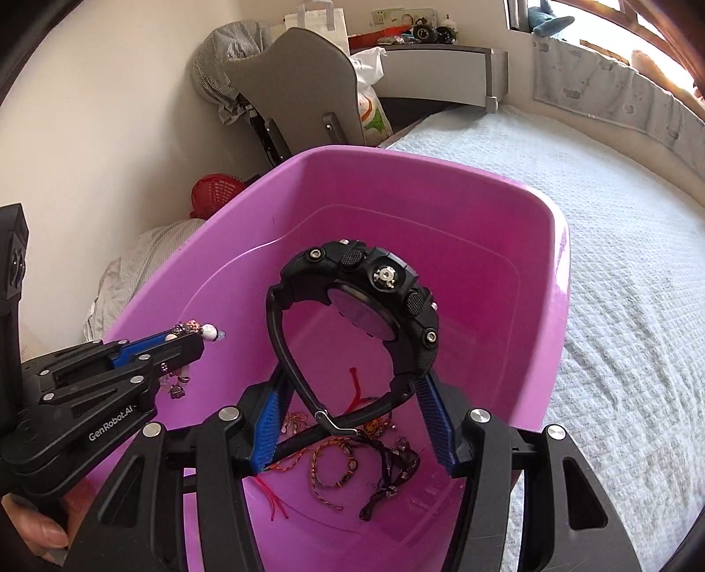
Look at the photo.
[request] Is it the point at (x=325, y=336) or the point at (x=525, y=426) that's farther from the camera?
[reply] The point at (x=325, y=336)
[request] Please determine how far apart the point at (x=525, y=426) and the point at (x=325, y=336) are. Measure in inches.
[reply] 11 inches
[request] What's the z-distance of the point at (x=221, y=396) from the camera? Measure in inches.
[reply] 10 inches
[request] What is the depth value of the point at (x=428, y=356)? Measure in inches.
[reply] 4 inches
[request] From the camera, how far is the point at (x=402, y=234)? Measure in inches.
[reply] 10 inches
[request] Which object lies further away from the lens, the point at (x=364, y=74) or the point at (x=429, y=322)?
[reply] The point at (x=364, y=74)
